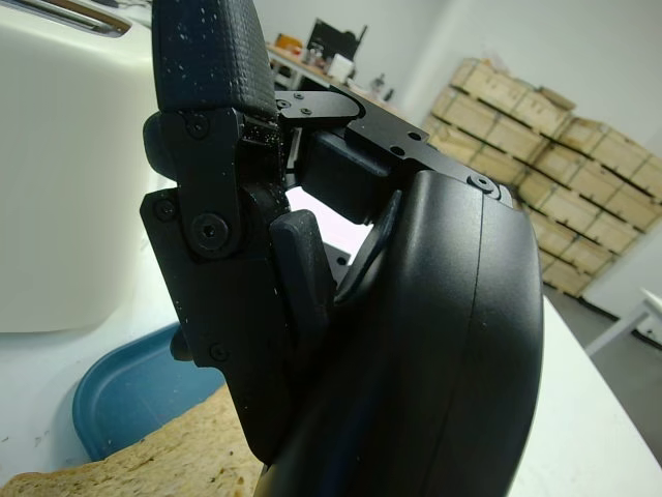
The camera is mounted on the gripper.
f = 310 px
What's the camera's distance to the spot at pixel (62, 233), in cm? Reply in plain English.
Measured from the camera, the spot at pixel (62, 233) is 14.4 cm away.
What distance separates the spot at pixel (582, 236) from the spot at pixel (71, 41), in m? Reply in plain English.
In the real scene, the spot at pixel (582, 236) and the spot at pixel (71, 41) are separated by 3.212 m, point to point.
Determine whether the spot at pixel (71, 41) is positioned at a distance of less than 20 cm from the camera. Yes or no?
Yes
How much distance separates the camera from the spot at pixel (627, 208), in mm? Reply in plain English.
Seen from the camera, the spot at pixel (627, 208) lies at a depth of 2294 mm.
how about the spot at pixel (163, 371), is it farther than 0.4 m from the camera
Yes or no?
No
